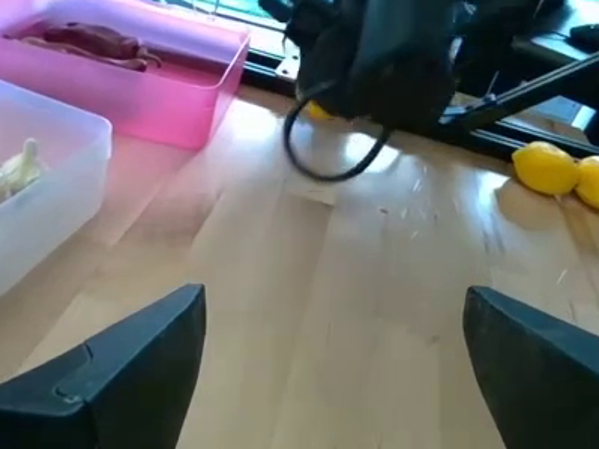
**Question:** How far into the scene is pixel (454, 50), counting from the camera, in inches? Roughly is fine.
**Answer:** 11 in

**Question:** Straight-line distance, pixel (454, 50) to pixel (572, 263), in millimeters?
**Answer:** 273 mm

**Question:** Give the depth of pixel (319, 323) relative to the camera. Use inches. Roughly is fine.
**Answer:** 13 in

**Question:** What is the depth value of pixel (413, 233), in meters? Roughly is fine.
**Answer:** 0.43 m

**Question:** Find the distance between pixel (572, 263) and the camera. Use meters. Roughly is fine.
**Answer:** 0.45 m

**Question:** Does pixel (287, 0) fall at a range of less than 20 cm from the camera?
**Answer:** no

